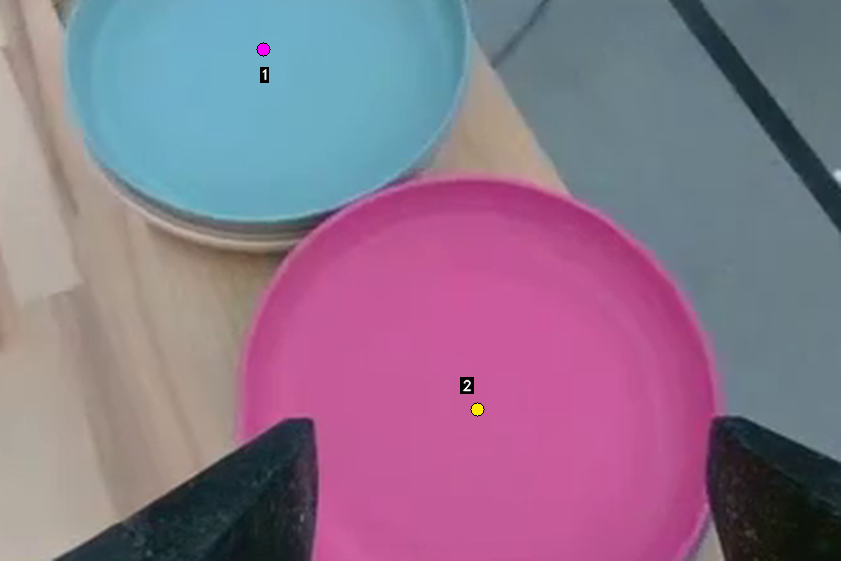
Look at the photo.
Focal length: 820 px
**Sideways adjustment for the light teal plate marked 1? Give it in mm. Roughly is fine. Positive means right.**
-102

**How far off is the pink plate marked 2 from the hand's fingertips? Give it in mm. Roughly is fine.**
248

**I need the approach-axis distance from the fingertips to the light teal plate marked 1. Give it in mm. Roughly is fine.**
329

